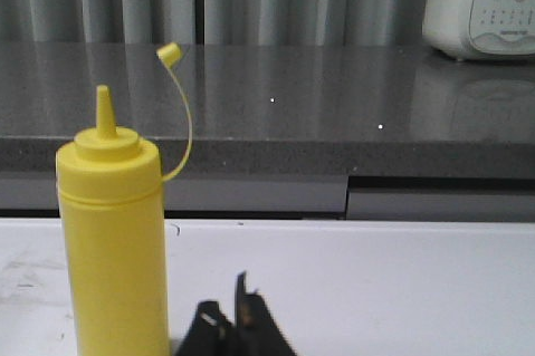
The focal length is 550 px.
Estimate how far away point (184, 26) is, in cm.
113.1
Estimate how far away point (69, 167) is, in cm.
31.0
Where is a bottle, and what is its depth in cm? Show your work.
Pixel: (110, 181)
Edge pixels: (66, 245), (163, 239)
Apparent span = √((163 − 66)² + (245 − 239)²) = 97 px
Real span ≈ 5.8 cm
Depth = focal length × real span ÷ apparent span = 550 × 5.8 ÷ 97 = 32.9 cm
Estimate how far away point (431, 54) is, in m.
1.019
